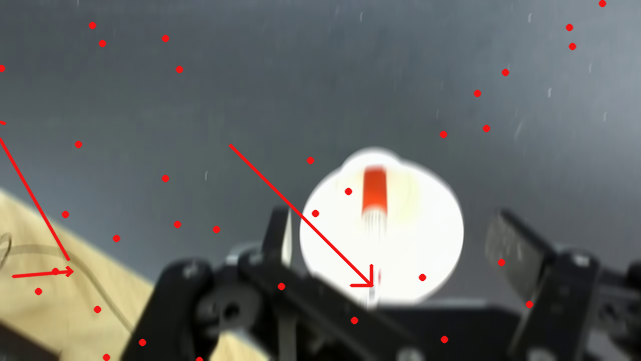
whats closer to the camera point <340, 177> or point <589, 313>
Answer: point <589, 313>
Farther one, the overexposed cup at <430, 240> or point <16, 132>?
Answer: point <16, 132>
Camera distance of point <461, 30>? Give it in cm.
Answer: 27.1
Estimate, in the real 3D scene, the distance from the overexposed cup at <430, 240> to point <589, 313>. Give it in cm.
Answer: 14.7
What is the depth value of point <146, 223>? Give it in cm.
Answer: 34.1
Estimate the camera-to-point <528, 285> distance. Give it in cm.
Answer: 13.0
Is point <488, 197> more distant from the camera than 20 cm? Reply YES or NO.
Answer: YES.
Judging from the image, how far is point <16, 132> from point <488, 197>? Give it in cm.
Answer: 41.6
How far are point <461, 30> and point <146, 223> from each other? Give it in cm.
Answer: 31.3
